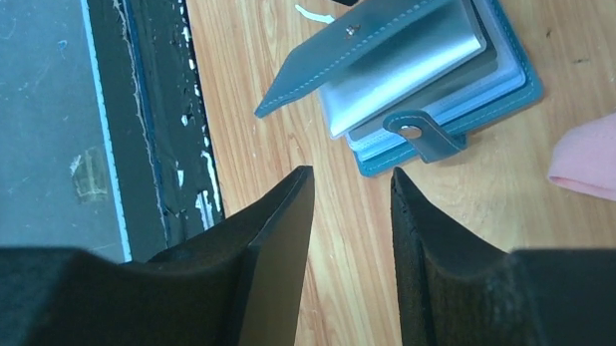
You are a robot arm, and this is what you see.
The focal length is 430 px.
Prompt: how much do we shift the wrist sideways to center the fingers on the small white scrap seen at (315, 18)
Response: 2.4 cm left

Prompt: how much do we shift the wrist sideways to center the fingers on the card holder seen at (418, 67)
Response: 2.7 cm right

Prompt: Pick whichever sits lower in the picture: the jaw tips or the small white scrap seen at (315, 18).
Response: the jaw tips

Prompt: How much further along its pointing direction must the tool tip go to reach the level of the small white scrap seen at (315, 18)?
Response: approximately 13.0 cm

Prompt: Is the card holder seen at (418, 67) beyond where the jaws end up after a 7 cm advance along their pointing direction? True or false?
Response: false

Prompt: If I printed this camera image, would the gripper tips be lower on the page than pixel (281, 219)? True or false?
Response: false

